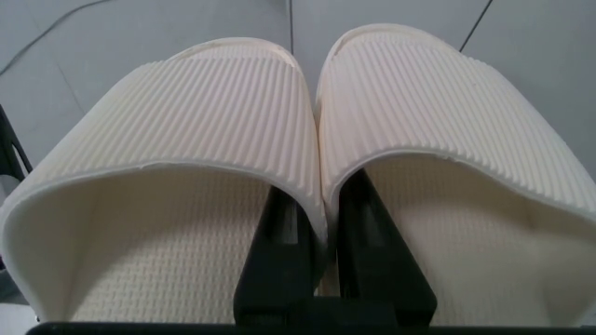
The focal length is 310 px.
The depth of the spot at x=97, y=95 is 88.7 cm.
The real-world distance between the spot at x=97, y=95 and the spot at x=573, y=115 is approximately 107.5 cm.
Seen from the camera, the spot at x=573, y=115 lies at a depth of 39.4 cm.
